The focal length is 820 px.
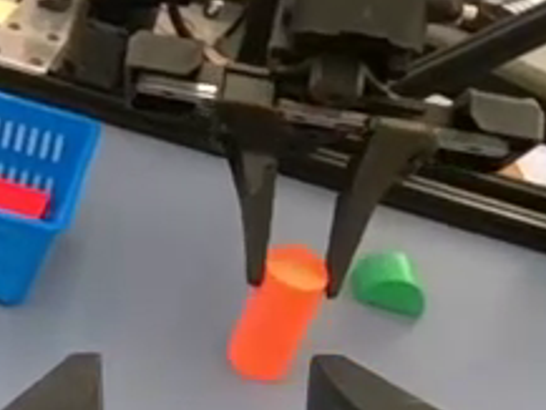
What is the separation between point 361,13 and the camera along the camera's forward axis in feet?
1.090

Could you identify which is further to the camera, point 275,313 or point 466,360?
point 466,360

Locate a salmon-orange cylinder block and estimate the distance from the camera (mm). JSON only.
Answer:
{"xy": [278, 320], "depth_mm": 378}

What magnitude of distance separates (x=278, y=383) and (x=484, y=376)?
13.0cm

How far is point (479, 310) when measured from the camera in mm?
519

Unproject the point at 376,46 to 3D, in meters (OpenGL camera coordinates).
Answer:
(0.039, 0.063, -0.342)

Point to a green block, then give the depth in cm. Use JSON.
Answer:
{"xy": [386, 282], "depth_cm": 47.5}

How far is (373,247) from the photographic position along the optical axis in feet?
1.782

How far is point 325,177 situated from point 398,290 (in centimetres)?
13.3

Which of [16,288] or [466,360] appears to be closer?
[16,288]

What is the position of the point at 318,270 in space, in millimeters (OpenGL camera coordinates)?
(19, -30, -379)

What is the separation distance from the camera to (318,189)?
1.909ft

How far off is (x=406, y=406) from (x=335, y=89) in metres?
0.279

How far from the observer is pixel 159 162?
0.544m

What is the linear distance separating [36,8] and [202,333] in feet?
1.175

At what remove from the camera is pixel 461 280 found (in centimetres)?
54.3

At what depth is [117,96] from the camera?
566 millimetres

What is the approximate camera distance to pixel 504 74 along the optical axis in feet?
2.497

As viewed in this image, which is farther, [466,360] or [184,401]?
[466,360]
